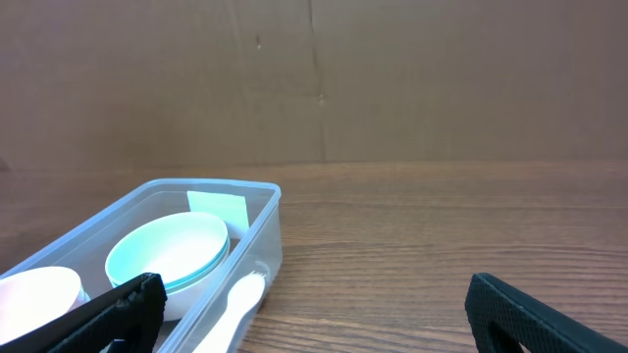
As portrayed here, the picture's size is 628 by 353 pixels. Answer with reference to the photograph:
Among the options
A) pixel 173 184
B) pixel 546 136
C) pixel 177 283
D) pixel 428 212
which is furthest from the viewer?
pixel 546 136

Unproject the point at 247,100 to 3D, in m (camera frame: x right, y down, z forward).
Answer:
(-0.121, -0.143, 0.608)

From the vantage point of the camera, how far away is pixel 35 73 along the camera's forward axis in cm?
66.0

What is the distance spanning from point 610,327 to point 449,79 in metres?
0.392

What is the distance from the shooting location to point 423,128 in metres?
0.576

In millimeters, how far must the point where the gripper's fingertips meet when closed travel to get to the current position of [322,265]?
290

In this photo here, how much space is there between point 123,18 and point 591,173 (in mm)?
839

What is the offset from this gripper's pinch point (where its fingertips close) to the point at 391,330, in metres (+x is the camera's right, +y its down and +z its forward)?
(0.073, 0.107, 0.193)

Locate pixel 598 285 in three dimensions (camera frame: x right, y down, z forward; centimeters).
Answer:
(27.8, 10.7, 30.6)

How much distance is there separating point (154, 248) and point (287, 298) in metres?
0.162

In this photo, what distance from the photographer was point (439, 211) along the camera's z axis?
45.1 cm

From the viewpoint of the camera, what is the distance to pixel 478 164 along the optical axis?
56.7 cm

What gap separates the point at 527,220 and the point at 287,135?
0.415 meters

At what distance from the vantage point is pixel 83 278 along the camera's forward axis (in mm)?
311

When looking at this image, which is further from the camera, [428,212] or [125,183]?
[125,183]

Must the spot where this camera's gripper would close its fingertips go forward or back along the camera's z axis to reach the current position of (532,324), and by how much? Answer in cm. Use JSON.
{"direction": "back", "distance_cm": 2.8}

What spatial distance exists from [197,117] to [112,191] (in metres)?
0.225

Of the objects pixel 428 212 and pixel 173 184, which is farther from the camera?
pixel 428 212

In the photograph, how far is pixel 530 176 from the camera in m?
0.508

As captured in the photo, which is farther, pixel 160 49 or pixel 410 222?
pixel 160 49

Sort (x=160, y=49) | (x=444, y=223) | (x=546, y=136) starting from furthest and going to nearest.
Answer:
(x=160, y=49) → (x=546, y=136) → (x=444, y=223)

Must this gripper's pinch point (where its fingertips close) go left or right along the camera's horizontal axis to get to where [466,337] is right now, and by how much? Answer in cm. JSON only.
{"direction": "right", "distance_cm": 13.5}

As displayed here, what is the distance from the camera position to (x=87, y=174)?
736 millimetres

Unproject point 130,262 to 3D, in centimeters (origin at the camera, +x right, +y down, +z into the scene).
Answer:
(-19.2, 9.2, 33.4)

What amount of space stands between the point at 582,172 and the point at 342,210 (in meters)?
0.389

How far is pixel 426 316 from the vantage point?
0.976ft

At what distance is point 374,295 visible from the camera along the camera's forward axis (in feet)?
1.070
